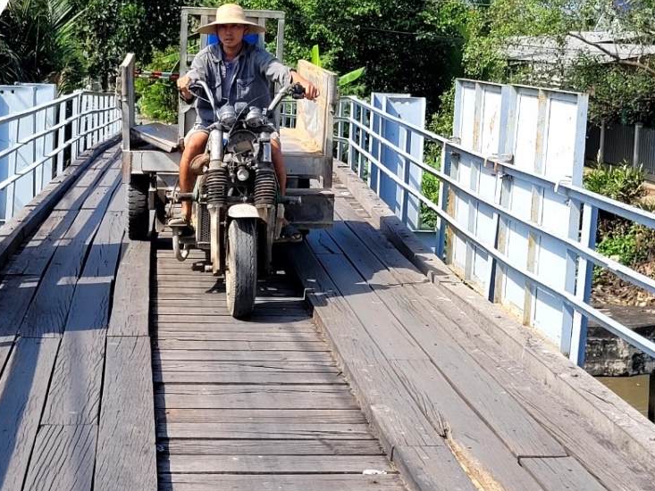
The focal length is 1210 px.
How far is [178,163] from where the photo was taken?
31.3ft

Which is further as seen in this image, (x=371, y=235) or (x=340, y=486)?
(x=371, y=235)

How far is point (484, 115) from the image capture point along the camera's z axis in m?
8.54

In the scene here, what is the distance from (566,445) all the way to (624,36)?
22.1 m

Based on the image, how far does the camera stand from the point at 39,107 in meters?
12.3

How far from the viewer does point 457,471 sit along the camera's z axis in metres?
4.98

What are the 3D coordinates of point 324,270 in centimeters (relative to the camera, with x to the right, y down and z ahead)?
(-2, 19, 922)

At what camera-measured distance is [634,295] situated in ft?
62.2

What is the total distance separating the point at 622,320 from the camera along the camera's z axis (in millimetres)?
8397

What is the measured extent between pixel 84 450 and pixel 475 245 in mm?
4060

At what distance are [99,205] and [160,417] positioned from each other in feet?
24.4

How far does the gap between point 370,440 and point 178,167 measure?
14.4 ft

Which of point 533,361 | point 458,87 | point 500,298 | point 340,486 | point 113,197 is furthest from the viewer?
point 113,197

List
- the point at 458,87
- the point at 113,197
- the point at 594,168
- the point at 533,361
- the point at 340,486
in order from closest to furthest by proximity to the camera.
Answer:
the point at 340,486 → the point at 533,361 → the point at 458,87 → the point at 113,197 → the point at 594,168

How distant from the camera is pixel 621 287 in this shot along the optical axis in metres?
19.5

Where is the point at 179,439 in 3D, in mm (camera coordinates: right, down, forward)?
(-673, 882, 5498)

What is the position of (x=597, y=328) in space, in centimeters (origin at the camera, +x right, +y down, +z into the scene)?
(195, 60, 873)

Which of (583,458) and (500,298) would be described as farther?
(500,298)

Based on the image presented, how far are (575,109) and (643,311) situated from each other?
9.55 ft

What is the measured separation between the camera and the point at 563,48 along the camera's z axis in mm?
27548

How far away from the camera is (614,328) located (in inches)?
228

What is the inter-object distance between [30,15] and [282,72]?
49.4ft

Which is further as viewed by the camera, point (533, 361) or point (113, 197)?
point (113, 197)
